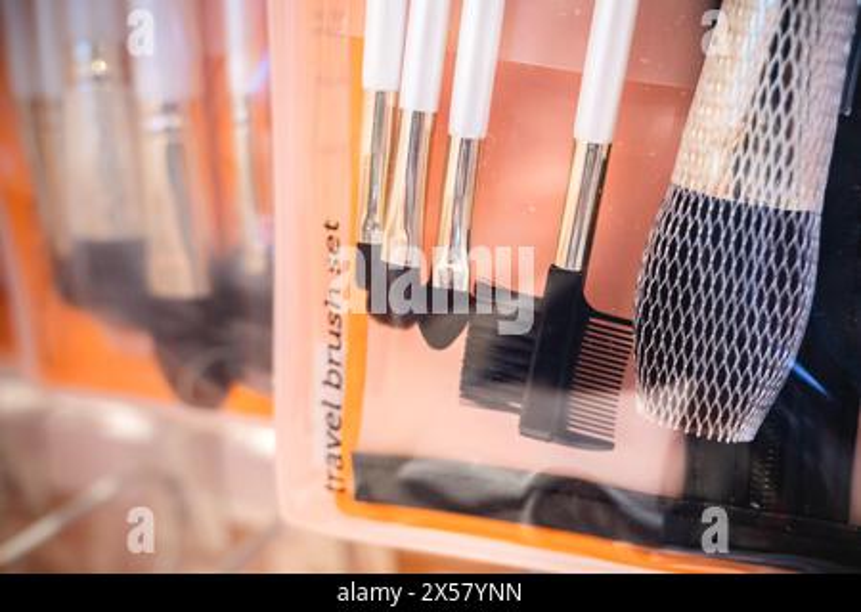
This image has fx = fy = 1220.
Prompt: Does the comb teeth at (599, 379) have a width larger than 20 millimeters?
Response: no

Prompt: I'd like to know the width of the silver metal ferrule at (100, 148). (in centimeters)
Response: 1.5

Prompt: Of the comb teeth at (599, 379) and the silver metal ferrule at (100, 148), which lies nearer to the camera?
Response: comb teeth

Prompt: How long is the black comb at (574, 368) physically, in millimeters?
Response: 30

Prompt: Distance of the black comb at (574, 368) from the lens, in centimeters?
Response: 21.1

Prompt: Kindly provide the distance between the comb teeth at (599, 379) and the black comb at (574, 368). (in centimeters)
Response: 0.5

